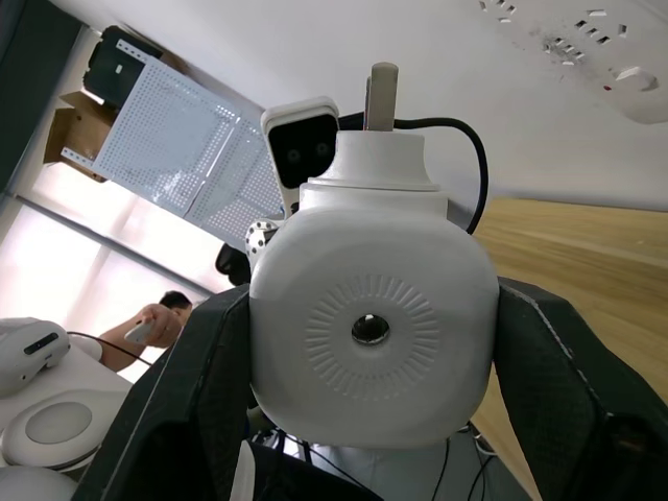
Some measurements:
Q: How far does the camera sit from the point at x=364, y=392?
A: 92 mm
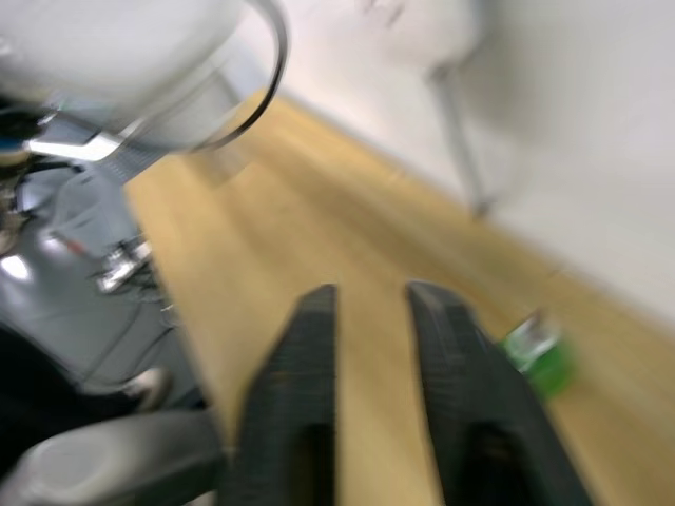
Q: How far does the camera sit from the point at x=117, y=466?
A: 396 mm
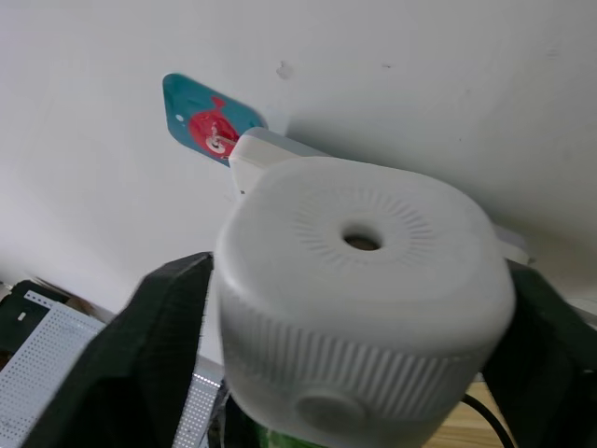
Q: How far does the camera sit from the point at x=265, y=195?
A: 84 mm
